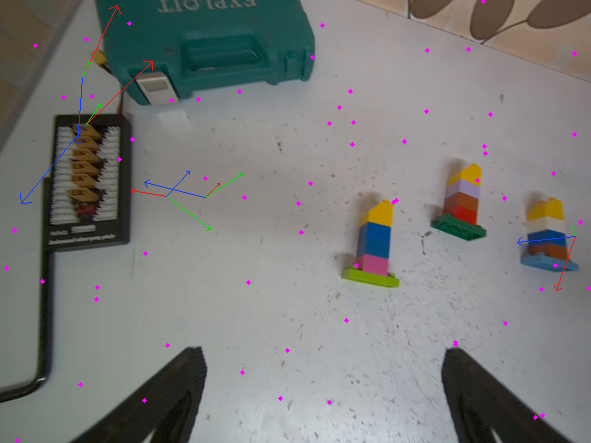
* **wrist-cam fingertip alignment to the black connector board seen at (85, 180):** left by 24.7 centimetres, up by 0.9 centimetres
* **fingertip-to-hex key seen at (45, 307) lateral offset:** left by 27.7 centimetres
